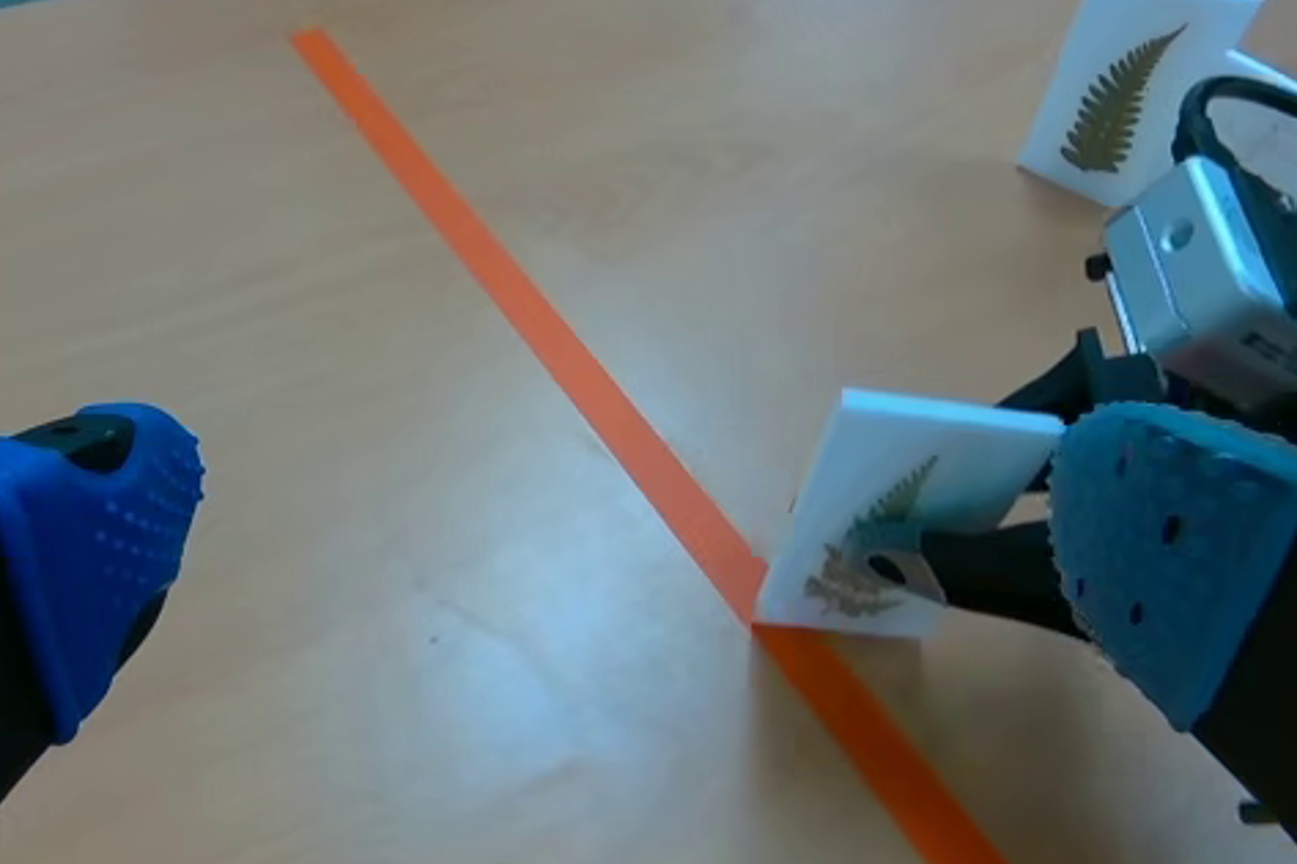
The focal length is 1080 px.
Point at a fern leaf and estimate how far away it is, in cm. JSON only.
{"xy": [1109, 119], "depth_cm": 48.2}
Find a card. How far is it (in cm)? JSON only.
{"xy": [1155, 26], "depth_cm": 44.9}
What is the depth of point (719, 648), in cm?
34.4
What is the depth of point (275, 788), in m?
0.310
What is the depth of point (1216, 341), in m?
0.239
